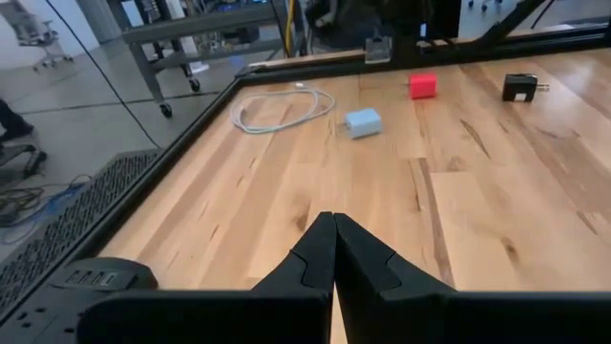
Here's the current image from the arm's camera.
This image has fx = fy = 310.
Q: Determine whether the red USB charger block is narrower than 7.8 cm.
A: yes
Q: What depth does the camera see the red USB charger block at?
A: 50.7 cm
